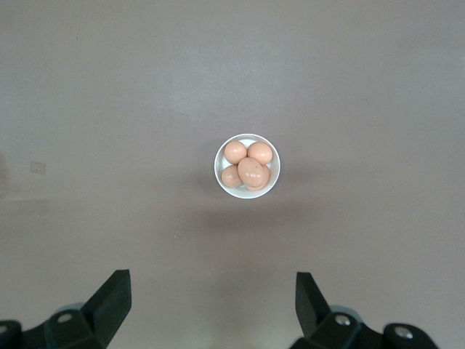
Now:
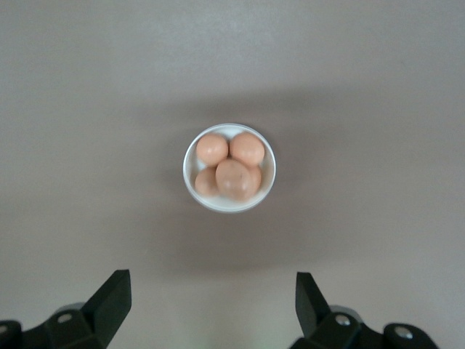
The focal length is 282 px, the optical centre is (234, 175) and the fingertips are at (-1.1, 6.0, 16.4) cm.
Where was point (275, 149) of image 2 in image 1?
[280, 156]
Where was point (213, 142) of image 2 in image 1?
[237, 146]
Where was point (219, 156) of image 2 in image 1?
[240, 155]
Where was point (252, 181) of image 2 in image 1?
[264, 174]
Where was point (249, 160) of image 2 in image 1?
[262, 159]
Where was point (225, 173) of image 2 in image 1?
[245, 165]
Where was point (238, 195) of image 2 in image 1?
[253, 182]
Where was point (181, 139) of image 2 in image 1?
[212, 146]
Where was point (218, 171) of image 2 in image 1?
[239, 165]
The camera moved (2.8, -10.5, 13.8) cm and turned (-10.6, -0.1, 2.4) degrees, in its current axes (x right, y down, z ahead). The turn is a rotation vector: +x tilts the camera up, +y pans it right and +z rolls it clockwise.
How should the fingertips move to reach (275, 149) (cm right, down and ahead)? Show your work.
Same point in image 1: (280, 156)
Lens distortion: small
Corrected for the turn = (280, 156) rotated by (10.6, 0.1, -2.4) degrees = (280, 100)
Parallax in y = 100 - 149 = -49 px
Pixels from centre = 100 - 175 = -75 px
Depth = (focal length * move down - pixels from centre * move ahead) / parallax = (282 * (-10.5) - (-75) * 13.8) / (-49) = (-2961 - (-1035)) / (-49) = -1926 / (-49) = 39.3 cm
Right of the camera = (x - centre x) * depth / focal length = (275 - 234) * 39.3 / 282 = 5.7 cm
Down from the camera = (y - centre y) * depth / focal length = (149 - 175) * 39.3 / 282 = -3.6 cm
From the fingertips = (right, down, depth) - fingertips = (5.7, -3.6, 39.3) - (-1.1, 6.0, 16.4) = (6.8, -9.6, 22.9) cm
Would the fingertips close on that exact spot? no
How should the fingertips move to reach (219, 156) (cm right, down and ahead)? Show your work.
Same point in image 1: (240, 155)
Lens distortion: small
Corrected for the turn = (240, 155) rotated by (10.6, 0.1, -2.4) degrees = (239, 101)
Parallax in y = 101 - 156 = -55 px
Pixels from centre = 101 - 175 = -74 px
Depth = (focal length * move down - pixels from centre * move ahead) / parallax = (282 * (-10.5) - (-74) * 13.8) / (-55) = (-2961 - (-1021.2)) / (-55) = -1939.8 / (-55) = 35.3 cm
Right of the camera = (x - centre x) * depth / focal length = (219 - 234) * 35.3 / 282 = -1.9 cm
Down from the camera = (y - centre y) * depth / focal length = (156 - 175) * 35.3 / 282 = -2.4 cm
From the fingertips = (right, down, depth) - fingertips = (-1.9, -2.4, 35.3) - (-1.1, 6.0, 16.4) = (-0.8, -8.4, 18.9) cm
Would the fingertips close on that exact spot? no
